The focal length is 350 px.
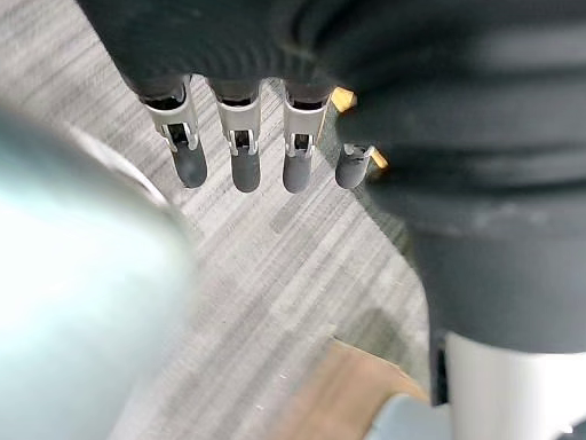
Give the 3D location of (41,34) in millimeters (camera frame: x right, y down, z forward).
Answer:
(-360, -264, 502)

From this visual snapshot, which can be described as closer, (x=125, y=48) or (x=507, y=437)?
(x=507, y=437)

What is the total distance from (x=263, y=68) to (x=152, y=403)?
585mm

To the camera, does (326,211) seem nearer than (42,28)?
No

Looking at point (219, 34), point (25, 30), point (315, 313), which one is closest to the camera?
point (219, 34)

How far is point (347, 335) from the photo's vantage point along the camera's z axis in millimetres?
687

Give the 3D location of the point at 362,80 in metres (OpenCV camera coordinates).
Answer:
(0.010, -0.021, 0.053)

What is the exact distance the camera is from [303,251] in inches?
25.87

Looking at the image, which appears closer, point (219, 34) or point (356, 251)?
point (219, 34)

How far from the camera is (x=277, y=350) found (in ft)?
2.034

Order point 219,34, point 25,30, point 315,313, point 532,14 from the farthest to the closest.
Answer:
point 315,313
point 25,30
point 219,34
point 532,14

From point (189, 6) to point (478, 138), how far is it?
0.169ft

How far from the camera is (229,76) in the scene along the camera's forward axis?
84 millimetres

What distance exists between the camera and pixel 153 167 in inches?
21.75

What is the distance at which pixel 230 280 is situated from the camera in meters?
0.591

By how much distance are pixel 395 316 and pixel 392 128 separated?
759 mm

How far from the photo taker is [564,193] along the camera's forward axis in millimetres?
41

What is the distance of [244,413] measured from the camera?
1.916 feet

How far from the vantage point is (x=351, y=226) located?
70.9 cm

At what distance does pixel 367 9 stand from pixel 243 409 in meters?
0.652

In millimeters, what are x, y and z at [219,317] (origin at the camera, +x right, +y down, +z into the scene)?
(-126, 167, 577)

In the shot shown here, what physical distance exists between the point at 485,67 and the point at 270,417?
681 mm

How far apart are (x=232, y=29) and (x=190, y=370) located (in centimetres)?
58.1
